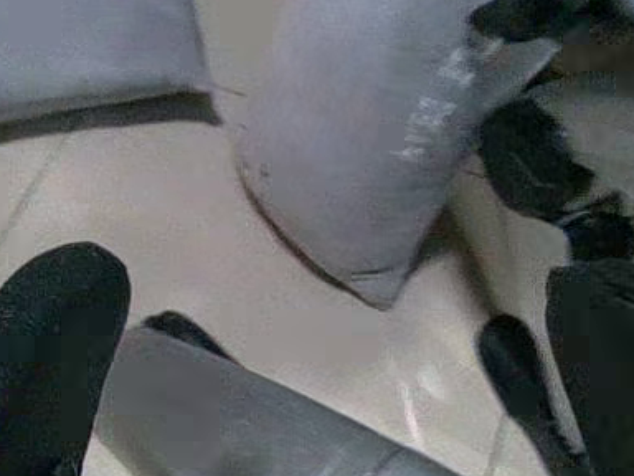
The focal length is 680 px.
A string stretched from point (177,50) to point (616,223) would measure 18.2 in.
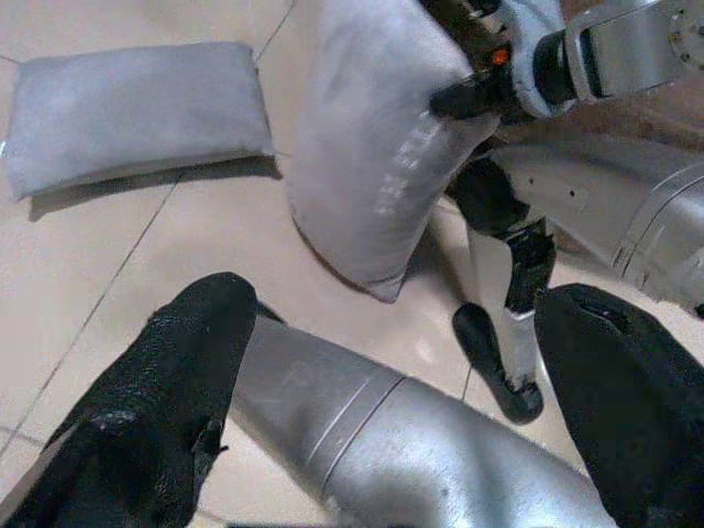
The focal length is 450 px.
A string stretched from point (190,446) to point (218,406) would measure 0.3 in.
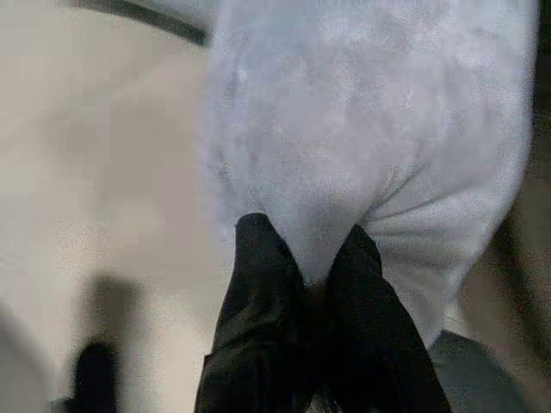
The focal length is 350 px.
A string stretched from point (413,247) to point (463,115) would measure 1.6 in.
